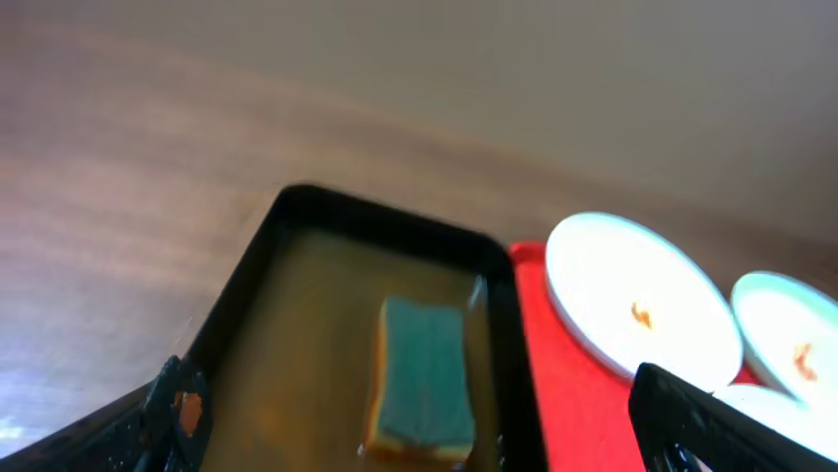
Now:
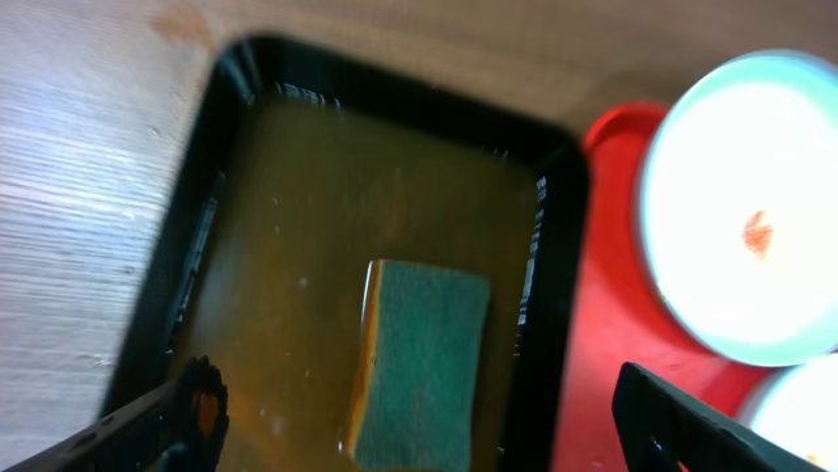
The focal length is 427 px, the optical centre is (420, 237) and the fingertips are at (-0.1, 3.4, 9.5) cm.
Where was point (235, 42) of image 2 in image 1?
[290, 185]
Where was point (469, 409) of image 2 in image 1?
[465, 393]
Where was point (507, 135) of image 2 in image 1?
[454, 250]
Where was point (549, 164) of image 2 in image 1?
[484, 266]
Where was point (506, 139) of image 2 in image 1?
[454, 253]
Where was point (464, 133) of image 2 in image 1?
[426, 250]
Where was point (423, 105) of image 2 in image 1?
[401, 230]
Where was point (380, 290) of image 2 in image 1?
[386, 313]
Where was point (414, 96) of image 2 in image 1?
[394, 224]
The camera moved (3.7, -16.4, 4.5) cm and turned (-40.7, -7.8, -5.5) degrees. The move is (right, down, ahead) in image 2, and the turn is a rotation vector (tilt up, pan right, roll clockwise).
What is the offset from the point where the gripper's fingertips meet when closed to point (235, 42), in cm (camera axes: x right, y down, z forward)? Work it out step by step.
Same point in image 1: (290, 185)
Lens distortion: small
With the camera's turn undone = (290, 185) rotated by (40.7, 7.8, 5.5) degrees = (335, -237)
Parallax in y = -237 - 42 = -279 px
Pixels from centre = -237 - 237 = -474 px
Depth = (focal length · move down - pixels from centre · move ahead) / parallax = (427 · (-16.4) - (-474) · 4.5) / (-279) = (-7002.8 - (-2133)) / (-279) = -4869.8 / (-279) = 17.5 cm
Right of the camera ≈ -7.7 cm
Down from the camera ≈ -8.1 cm
From the fingertips = (right, down, depth) - fingertips = (-7.7, -8.1, 17.5) - (-0.1, 3.4, 9.5) = (-7.6, -11.5, 8.0) cm
If I closed now, would that point be between the fingertips? no
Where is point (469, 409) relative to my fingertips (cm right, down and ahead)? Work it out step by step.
Same point in image 1: (465, 393)
Lens distortion: small
With the camera's turn undone = (465, 393) rotated by (40.7, 7.8, 5.5) degrees = (527, 83)
Parallax in y = 83 - 409 = -326 px
Pixels from centre = 83 - 237 = -154 px
Depth = (focal length · move down - pixels from centre · move ahead) / parallax = (427 · (-16.4) - (-154) · 4.5) / (-326) = (-7002.8 - (-693)) / (-326) = -6309.8 / (-326) = 19.4 cm
Right of the camera = (x - centre x) · depth / focal length = (469 - 420) · 19.4 / 427 = 2.2 cm
Down from the camera = (y - centre y) · depth / focal length = (409 - 237) · 19.4 / 427 = 7.8 cm
From the fingertips = (right, down, depth) - fingertips = (2.2, 7.8, 19.4) - (-0.1, 3.4, 9.5) = (2.3, 4.4, 9.9) cm
If I closed now, would that point be between the fingertips? no
